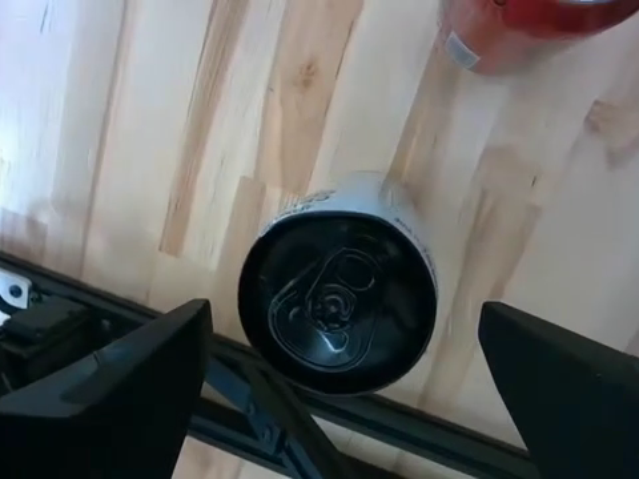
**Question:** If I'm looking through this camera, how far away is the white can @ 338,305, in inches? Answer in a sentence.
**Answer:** The white can @ 338,305 is at a depth of 4.6 inches.

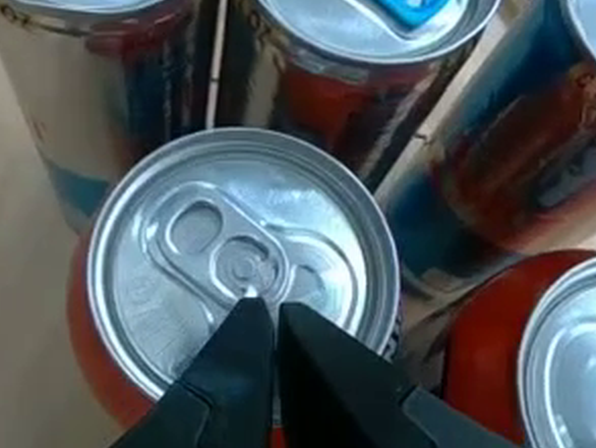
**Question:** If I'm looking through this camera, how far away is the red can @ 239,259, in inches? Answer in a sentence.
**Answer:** The red can @ 239,259 is at a depth of 4.6 inches.

